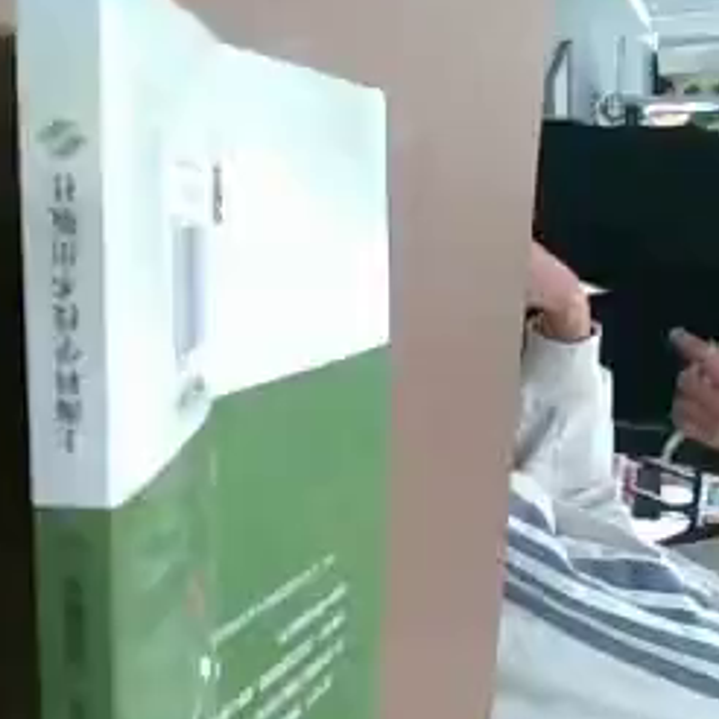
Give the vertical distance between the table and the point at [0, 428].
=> around 0.000 metres
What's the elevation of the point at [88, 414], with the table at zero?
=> around 0.038 metres
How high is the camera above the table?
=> around 0.107 metres
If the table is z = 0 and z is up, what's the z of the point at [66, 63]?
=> around 0.037 metres
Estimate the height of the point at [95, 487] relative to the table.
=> around 0.039 metres
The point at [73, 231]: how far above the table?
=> around 0.037 metres
